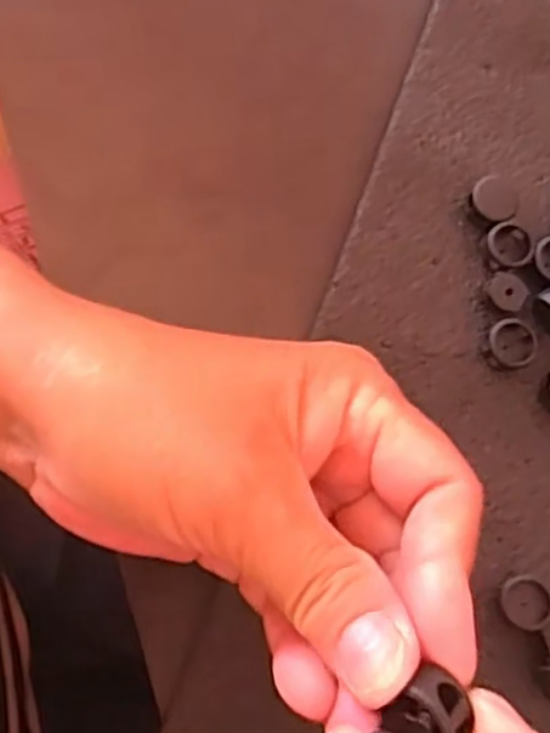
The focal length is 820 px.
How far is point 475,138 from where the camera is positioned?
0.993 ft

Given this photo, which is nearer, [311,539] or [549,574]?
[311,539]

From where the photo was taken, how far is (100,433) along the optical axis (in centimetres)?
18.5

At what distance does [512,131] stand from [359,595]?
19.9 centimetres

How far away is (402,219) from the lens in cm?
29.2

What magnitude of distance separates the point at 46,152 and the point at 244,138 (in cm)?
7.3

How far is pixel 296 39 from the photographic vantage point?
314 millimetres

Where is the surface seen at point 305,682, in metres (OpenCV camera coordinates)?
(0.007, 0.070, 0.192)

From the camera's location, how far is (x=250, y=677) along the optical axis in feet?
0.872

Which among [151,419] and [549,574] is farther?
[549,574]

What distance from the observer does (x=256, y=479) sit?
0.185 meters

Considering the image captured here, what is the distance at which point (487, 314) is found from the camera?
0.959 ft

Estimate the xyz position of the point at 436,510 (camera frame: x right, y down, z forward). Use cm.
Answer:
(3.6, 3.2, 18.7)

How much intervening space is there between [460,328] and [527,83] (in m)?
0.102

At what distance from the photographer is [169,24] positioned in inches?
12.39

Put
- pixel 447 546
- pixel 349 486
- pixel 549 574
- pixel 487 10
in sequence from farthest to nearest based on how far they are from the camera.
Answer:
pixel 487 10 → pixel 549 574 → pixel 349 486 → pixel 447 546

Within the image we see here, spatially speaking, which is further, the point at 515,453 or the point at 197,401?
the point at 515,453

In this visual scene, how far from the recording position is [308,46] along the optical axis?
31.3 centimetres

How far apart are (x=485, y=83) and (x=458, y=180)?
0.042 meters

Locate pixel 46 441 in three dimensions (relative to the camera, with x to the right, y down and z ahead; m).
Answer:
(-0.052, 0.017, 0.190)

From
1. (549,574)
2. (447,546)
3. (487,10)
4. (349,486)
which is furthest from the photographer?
(487,10)

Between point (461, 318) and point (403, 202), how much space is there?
0.154 feet
